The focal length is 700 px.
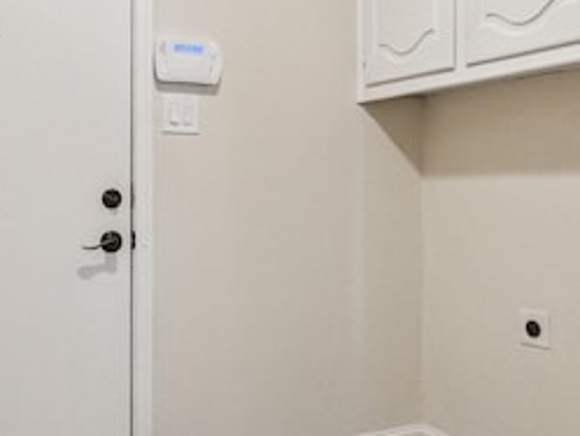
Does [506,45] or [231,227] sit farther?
[231,227]

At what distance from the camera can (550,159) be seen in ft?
7.34

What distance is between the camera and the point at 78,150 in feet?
6.93

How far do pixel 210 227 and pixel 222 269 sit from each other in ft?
0.50

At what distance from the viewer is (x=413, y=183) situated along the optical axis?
2762 mm

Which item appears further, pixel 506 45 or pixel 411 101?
pixel 411 101

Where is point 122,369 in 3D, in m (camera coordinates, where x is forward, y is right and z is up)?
(2.22, -0.54, -0.48)

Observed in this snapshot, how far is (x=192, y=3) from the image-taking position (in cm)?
230

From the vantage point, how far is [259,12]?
2.43 meters

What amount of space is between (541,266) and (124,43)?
1507 millimetres

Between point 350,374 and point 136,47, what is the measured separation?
1.42 meters

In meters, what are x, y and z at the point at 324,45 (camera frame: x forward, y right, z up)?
(2.57, 0.13, 0.64)

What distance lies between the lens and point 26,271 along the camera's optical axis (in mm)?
2060

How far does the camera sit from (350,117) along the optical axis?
2.63m

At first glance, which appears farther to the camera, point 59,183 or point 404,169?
point 404,169

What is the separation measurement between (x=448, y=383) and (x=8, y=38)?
195 centimetres

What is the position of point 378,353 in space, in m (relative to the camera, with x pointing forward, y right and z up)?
(2.72, 0.33, -0.51)

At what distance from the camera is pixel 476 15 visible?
6.88 feet

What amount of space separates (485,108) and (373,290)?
791mm

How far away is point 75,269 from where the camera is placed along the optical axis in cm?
213

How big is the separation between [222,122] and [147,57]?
1.11 feet
